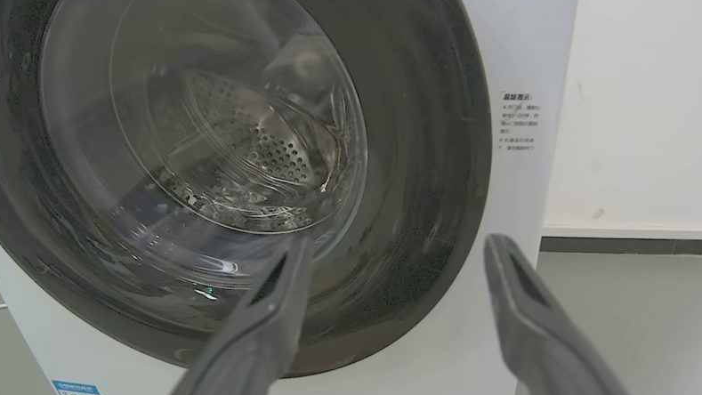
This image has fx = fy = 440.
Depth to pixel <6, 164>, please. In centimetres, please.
43.6 centimetres.
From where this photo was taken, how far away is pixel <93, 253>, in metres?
0.478 metres.
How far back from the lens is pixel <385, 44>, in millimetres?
313 millimetres.
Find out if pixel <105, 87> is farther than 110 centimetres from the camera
No.
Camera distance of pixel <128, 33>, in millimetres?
414 millimetres.
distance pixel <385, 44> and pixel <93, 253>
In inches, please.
14.8 inches.
